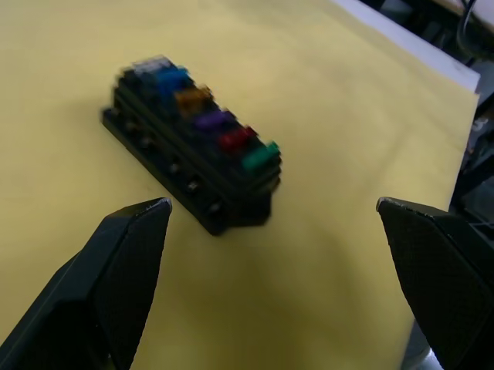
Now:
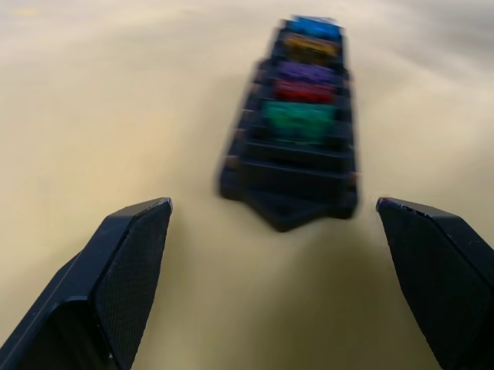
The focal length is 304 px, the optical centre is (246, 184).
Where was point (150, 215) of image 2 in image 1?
on the gripper
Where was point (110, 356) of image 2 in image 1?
on the gripper
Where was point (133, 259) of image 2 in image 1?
on the gripper
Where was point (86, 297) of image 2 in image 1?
on the gripper
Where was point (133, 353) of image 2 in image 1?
on the gripper
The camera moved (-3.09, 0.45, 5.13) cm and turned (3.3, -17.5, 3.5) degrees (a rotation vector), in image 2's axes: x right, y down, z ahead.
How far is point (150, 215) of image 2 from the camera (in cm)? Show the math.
Match in image 1: it moves with the camera, so can't triangulate
Estimated depth: about 8.0 cm
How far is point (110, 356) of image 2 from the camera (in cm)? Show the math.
Match in image 1: it moves with the camera, so can't triangulate
Estimated depth: about 6.1 cm
